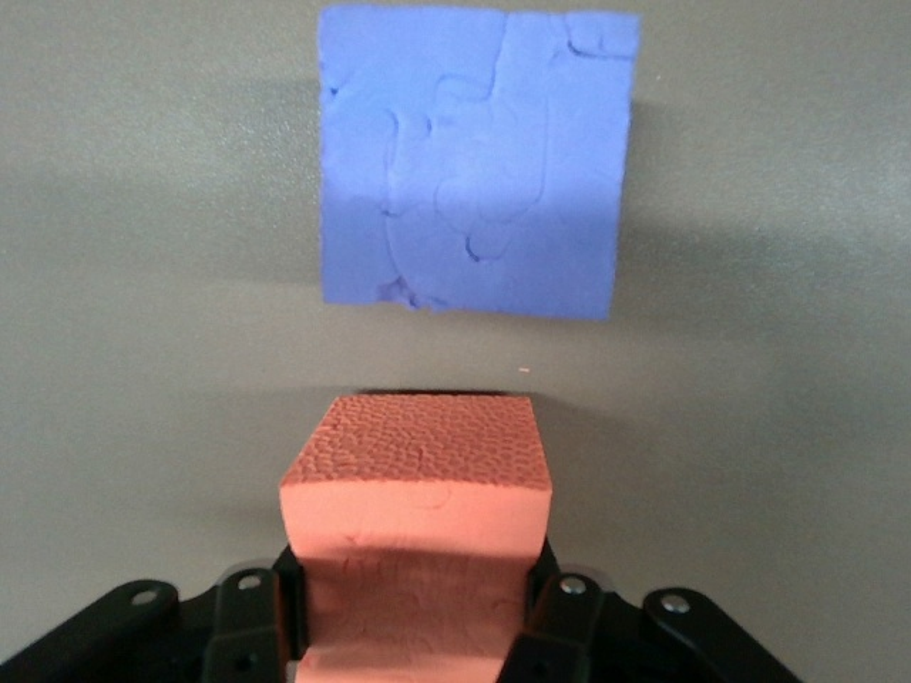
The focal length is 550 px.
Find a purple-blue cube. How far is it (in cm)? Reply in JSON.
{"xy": [476, 124], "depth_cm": 10.9}
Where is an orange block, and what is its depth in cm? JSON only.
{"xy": [416, 494], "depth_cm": 11.7}
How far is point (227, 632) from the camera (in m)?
0.094
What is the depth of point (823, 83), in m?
0.156
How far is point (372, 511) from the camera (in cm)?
11.8
